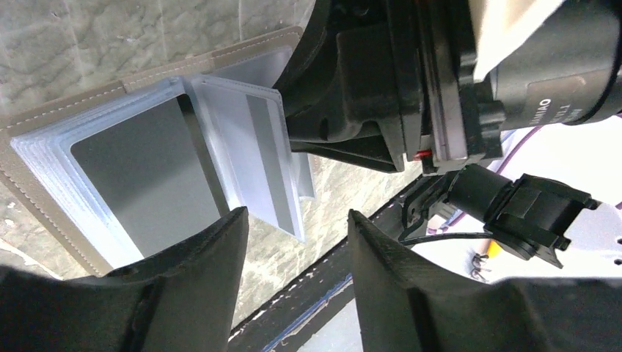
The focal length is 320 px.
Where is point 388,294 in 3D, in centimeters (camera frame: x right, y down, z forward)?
(1.9, 2.8, 7.6)

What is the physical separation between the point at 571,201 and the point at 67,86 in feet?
1.34

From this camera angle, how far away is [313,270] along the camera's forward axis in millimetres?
325

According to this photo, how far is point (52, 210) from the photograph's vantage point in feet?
0.50

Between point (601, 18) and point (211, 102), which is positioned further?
point (211, 102)

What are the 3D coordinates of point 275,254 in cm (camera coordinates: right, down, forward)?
(-3.0, 6.6, 27.4)

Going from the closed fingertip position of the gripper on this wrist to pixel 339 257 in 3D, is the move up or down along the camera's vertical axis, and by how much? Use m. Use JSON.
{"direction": "down", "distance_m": 0.068}

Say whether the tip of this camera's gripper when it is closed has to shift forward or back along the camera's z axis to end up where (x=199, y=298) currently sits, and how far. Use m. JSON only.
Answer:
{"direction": "back", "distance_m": 0.063}

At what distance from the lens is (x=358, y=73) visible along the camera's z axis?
0.230 ft

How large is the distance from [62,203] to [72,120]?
0.120 ft

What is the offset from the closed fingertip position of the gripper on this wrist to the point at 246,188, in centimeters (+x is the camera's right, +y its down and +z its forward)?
(-3.1, -1.2, 3.6)

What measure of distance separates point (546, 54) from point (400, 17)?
0.04 metres

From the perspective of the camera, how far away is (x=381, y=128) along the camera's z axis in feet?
0.28

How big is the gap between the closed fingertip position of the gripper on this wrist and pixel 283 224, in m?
0.03

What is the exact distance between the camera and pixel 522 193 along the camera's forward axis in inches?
13.57

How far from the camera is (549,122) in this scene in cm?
10.1

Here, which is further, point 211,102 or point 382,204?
point 382,204

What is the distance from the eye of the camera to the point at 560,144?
22.66 inches

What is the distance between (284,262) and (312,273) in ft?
0.17

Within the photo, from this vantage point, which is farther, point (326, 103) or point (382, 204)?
point (382, 204)

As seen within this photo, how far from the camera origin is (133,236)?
152 millimetres

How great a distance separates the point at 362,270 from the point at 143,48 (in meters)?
0.14

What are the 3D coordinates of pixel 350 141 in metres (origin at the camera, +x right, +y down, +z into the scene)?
(0.018, -0.016, 0.144)

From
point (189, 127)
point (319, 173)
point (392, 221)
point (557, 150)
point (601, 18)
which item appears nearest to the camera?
point (601, 18)

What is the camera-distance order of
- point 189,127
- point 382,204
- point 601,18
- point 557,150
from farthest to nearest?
point 557,150
point 382,204
point 189,127
point 601,18

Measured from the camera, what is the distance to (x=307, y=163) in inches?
8.00

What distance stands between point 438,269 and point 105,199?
13.4 centimetres
